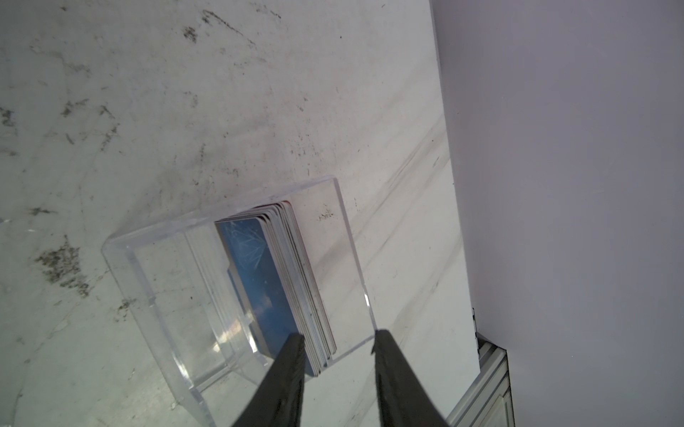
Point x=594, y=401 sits 34.0 cm from the camera.
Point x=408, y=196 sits 26.4 cm from the camera.
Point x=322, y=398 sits 21.2 cm from the camera.
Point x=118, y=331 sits 13.6 cm from the camera.
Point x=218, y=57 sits 15.9 cm from the camera.
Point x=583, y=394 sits 34.7 cm from the camera.
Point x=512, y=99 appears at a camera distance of 29.7 cm.
